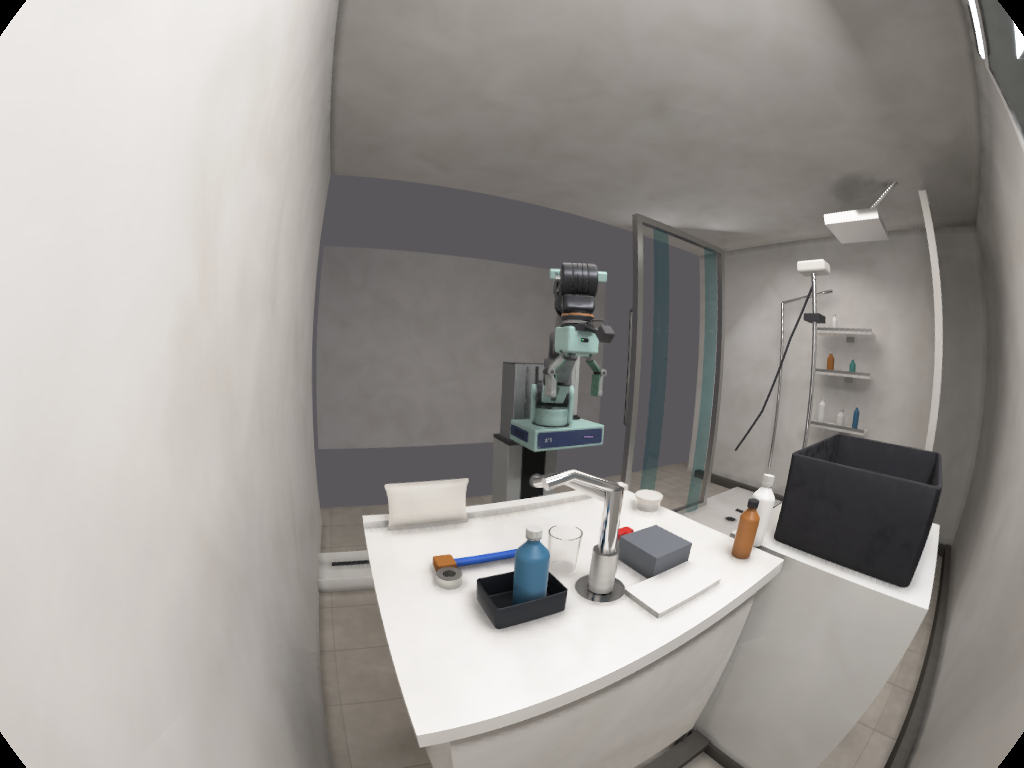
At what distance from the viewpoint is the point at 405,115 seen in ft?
5.24

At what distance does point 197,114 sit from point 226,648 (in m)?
0.78

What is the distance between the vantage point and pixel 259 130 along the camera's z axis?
1.743 ft

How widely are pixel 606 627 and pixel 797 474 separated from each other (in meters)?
0.64

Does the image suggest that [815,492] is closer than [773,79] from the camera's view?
Yes

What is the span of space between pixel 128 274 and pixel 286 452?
1.20 m

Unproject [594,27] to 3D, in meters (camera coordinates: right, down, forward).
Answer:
(0.314, -1.357, 0.933)

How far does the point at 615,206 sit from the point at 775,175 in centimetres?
137.8

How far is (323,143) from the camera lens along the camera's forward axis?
1.51 m

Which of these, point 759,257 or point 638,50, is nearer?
point 638,50

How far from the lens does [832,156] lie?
51.32 inches

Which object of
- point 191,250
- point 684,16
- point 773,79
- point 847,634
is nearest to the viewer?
point 191,250

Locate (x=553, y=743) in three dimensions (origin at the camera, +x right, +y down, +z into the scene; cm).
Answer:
(7.8, 67.3, 46.4)

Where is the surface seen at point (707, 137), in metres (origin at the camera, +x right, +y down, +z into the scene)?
(1.094, -1.379, 1.569)

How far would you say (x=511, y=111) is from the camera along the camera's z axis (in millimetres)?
1594

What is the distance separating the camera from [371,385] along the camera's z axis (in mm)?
4590

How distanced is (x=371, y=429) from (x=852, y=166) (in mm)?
5481

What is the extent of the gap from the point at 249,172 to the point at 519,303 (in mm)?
4925

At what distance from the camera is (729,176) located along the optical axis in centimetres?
194.3

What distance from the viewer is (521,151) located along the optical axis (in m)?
2.03

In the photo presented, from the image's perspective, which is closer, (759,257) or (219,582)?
(219,582)

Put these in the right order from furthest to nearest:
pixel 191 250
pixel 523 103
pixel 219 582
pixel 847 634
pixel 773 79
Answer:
pixel 523 103, pixel 773 79, pixel 847 634, pixel 219 582, pixel 191 250

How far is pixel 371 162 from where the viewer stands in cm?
211.1
